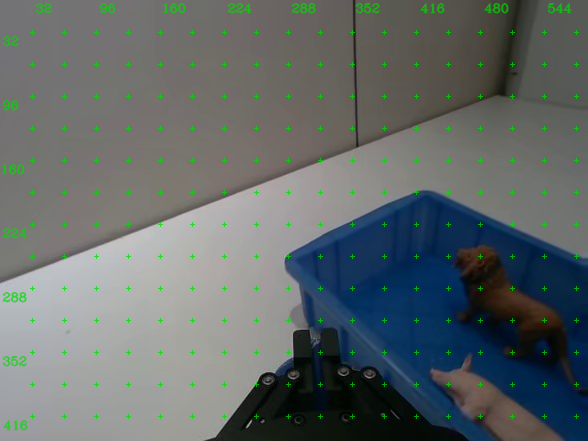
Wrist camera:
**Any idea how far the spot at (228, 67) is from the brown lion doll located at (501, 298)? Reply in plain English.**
The distance is about 0.406 m.

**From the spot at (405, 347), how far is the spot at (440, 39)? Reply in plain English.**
They're about 0.599 m apart.

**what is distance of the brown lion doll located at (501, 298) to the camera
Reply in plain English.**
It's 0.267 m away.

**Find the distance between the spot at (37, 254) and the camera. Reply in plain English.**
About 0.424 m.

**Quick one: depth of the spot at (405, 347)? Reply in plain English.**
Somewhere near 0.291 m.

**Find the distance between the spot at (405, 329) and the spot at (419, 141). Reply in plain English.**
Straight line: 0.437 m.

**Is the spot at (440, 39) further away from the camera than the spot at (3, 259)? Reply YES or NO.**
YES

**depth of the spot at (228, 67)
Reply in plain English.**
The camera is 0.471 m from the spot at (228, 67).

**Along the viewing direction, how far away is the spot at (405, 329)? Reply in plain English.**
It's 0.307 m away.

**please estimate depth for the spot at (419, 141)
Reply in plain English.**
Roughly 0.654 m.

